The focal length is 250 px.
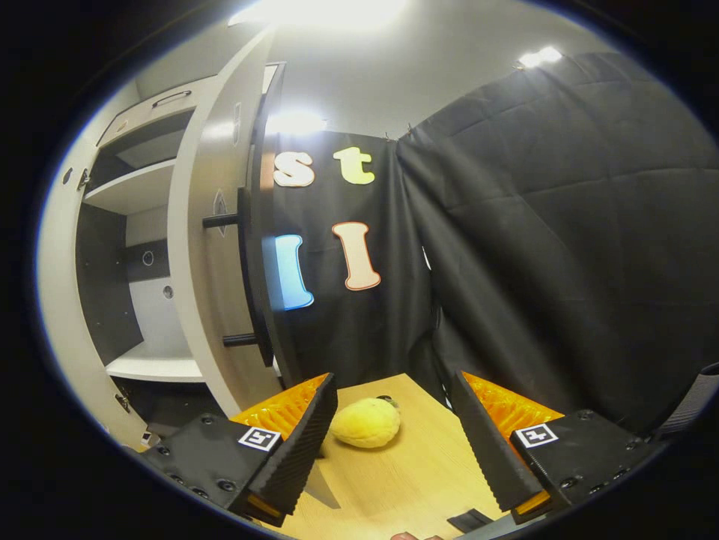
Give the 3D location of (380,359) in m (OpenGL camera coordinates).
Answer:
(0.076, -0.415, -0.915)

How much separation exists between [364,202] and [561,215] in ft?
2.58

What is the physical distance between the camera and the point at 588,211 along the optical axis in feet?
1.30

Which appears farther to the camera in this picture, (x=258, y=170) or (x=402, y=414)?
(x=402, y=414)

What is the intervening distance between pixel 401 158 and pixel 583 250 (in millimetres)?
1028

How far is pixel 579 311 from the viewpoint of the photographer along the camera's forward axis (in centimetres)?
43.9

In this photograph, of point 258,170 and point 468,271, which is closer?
point 258,170

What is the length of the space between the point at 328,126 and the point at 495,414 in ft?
9.67

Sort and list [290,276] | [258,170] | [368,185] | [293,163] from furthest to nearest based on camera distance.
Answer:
[368,185], [293,163], [290,276], [258,170]

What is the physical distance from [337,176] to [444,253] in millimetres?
607

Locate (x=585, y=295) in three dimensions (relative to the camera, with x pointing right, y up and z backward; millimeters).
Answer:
(599, -74, -424)

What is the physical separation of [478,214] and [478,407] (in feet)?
2.67

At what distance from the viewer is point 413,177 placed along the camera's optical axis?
3.524 ft

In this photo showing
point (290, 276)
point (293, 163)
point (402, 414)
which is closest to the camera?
point (402, 414)

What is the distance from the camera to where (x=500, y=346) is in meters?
0.66

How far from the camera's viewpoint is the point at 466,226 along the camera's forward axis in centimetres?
80.9

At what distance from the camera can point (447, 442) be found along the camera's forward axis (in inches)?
16.35

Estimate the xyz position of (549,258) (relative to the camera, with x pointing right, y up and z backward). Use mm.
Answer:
(538, 42, -527)

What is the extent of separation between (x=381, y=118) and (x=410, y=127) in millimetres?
1263

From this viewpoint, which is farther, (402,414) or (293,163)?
(293,163)

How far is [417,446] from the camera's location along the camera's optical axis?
16.71 inches

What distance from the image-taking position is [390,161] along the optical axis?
45.80 inches

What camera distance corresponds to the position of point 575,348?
43.8 cm
